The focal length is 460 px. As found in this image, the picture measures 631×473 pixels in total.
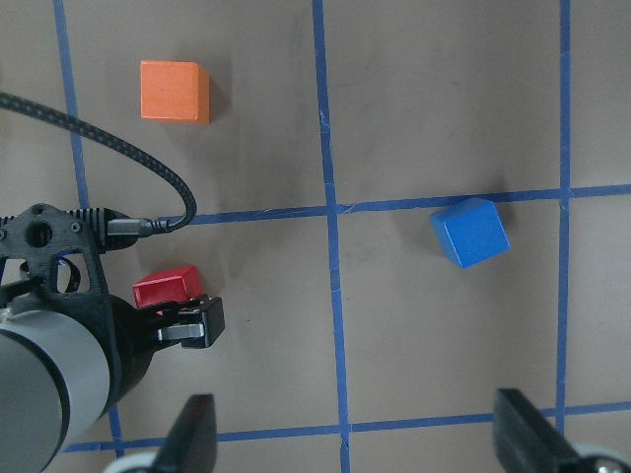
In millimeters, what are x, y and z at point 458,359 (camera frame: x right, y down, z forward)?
(147, 135, 488)

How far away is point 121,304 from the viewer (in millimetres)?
294

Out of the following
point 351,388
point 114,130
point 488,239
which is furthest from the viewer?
point 351,388

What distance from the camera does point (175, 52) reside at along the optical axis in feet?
1.43

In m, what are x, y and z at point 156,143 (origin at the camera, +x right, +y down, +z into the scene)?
(-0.162, -0.089, 0.448)

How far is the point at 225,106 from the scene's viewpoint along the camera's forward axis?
444mm

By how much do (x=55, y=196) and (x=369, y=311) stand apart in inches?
13.30

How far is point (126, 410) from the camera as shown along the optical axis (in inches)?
19.24

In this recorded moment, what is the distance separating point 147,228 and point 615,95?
0.45m

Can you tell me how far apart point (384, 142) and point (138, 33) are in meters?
0.26

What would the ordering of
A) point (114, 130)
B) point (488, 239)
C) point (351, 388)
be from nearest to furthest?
point (488, 239) < point (114, 130) < point (351, 388)

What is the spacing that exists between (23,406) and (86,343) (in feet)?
0.18

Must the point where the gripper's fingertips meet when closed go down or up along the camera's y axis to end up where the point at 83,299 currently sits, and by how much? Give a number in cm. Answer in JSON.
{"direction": "up", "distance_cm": 2.2}

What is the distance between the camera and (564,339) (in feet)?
1.60

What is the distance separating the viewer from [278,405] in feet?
1.61

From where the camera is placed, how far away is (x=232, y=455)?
1.638 feet

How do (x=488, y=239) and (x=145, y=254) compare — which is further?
(x=145, y=254)

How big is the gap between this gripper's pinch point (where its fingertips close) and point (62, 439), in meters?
0.15

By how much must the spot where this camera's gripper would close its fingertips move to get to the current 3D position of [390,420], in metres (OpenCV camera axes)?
(0.065, 0.144, 0.338)

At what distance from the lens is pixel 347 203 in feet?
1.51

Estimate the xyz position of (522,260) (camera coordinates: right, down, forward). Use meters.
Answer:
(0.208, 0.028, 0.473)

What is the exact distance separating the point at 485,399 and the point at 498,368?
38 millimetres

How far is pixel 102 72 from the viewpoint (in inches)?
17.20

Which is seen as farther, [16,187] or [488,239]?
[16,187]

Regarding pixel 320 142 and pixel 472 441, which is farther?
pixel 472 441

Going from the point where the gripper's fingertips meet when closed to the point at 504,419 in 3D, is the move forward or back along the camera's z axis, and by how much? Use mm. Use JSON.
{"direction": "back", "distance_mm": 22}

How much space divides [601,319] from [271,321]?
1.155 ft
